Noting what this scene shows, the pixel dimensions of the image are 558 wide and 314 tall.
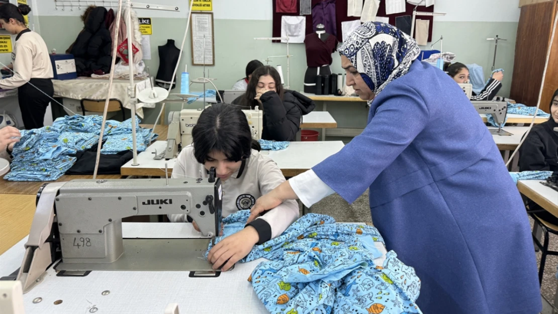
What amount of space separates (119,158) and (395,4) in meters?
4.31

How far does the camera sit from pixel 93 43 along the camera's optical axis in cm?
530

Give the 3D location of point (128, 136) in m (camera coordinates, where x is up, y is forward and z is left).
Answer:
(0.14, 2.79, 1.01)

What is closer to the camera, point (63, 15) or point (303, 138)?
point (303, 138)

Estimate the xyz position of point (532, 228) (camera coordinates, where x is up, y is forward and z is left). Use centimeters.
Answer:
(-48, 282, -172)

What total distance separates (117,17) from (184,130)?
37.5 inches

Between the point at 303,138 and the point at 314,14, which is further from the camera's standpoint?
the point at 314,14

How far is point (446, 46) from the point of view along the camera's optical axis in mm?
5582

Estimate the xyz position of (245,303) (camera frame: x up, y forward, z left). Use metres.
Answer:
(-0.34, 0.97, 0.08)

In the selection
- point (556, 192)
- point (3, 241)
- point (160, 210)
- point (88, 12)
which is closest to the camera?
point (160, 210)

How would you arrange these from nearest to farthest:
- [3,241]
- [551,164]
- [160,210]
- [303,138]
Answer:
[160,210]
[3,241]
[551,164]
[303,138]

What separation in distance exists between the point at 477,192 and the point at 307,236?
497mm

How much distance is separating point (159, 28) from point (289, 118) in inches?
133

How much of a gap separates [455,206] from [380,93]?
375 millimetres

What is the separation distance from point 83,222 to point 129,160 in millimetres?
1418

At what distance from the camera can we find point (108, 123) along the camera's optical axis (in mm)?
3016

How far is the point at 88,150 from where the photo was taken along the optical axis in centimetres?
256

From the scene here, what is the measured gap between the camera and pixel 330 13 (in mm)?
5410

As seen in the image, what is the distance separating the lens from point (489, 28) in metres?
5.50

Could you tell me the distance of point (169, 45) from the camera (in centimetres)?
554

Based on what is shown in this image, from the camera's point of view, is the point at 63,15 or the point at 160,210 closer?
the point at 160,210

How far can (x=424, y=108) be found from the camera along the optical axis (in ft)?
3.50

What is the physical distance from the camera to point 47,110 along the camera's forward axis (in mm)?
5105
